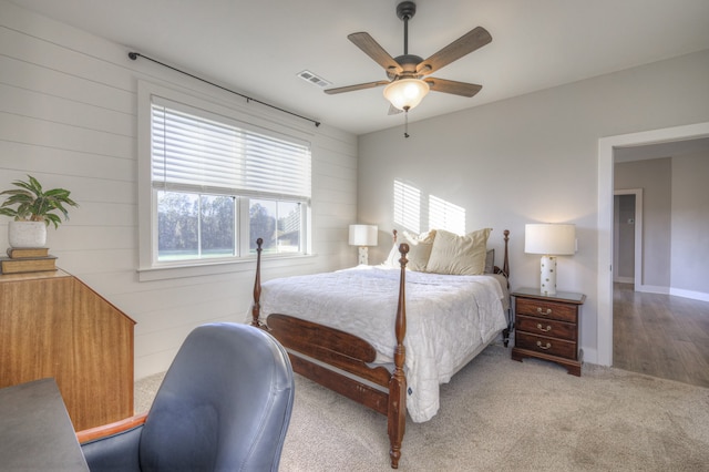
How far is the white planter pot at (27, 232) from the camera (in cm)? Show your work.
Edge pixels: (8, 234), (46, 234)
Real size ≈ 21.7 cm
Apparent size = 46 − 8 = 38 px
Focal length ≈ 330 px
Depth = focal length × real size / apparent size = 330 × 21.7 / 38 = 188.4 cm
